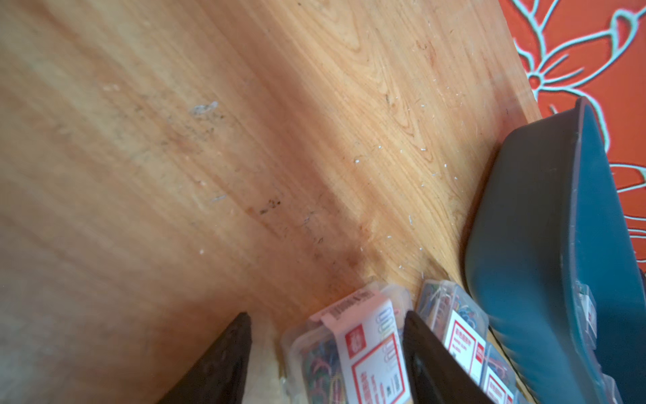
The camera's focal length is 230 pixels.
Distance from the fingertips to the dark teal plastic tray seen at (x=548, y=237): 149 mm.
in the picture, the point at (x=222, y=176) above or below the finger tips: Above.
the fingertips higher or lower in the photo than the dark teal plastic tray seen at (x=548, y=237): Lower.
